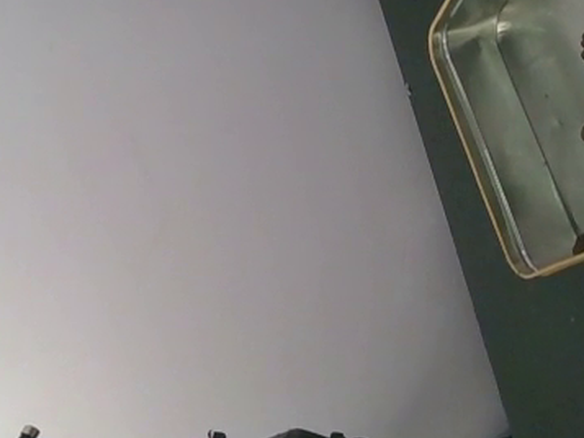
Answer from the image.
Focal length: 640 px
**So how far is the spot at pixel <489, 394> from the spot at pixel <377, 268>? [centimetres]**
18.7 cm

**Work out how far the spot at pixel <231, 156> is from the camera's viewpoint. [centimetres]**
69.9 cm

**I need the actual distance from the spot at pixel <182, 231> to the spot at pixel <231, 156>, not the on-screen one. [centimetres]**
9.8 cm

